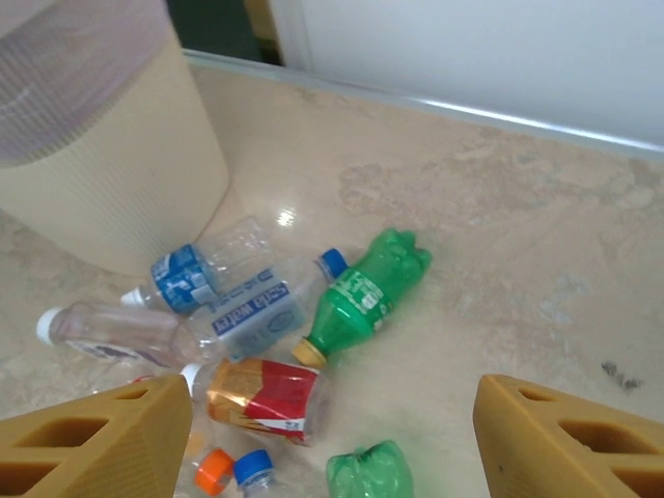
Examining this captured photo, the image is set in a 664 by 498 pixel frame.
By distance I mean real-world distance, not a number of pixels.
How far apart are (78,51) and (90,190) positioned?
11.6 cm

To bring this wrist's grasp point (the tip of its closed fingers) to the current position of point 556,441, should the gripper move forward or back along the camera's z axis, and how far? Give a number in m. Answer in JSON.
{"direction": "back", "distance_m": 0.031}

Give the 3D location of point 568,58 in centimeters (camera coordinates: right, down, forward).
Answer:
(30.3, -23.9, 51.5)

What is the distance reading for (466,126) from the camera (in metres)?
0.543

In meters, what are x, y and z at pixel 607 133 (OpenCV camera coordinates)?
(0.347, -0.141, 0.506)

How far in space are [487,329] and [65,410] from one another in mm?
375

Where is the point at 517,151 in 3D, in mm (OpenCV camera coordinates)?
(233, -117, 504)

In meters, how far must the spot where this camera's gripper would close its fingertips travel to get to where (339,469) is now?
0.237

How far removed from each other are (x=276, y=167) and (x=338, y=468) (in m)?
0.383

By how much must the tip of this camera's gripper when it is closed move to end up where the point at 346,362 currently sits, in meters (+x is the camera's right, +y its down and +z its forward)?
(0.015, 0.078, 0.299)

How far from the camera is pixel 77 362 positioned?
438 mm

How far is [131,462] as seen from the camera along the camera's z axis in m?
0.069

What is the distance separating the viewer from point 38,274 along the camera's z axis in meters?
0.517

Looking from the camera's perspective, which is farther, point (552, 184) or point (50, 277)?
point (50, 277)

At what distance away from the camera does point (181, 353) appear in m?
0.377

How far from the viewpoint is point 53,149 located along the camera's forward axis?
1.035 feet

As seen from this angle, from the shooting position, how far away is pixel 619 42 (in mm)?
474

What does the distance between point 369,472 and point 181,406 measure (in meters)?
0.243

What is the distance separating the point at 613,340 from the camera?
1.196ft

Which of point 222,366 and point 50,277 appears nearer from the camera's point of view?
point 222,366

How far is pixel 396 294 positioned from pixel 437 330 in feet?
0.189

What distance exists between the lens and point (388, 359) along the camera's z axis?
15.28 inches

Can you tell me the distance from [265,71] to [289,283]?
45.9 centimetres

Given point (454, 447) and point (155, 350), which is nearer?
point (454, 447)

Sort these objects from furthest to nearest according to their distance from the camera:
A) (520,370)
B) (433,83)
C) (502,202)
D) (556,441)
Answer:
(433,83) → (502,202) → (520,370) → (556,441)

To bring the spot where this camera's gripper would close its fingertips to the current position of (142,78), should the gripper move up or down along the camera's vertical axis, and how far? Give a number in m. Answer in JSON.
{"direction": "up", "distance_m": 0.178}

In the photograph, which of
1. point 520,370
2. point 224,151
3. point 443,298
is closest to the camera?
point 520,370
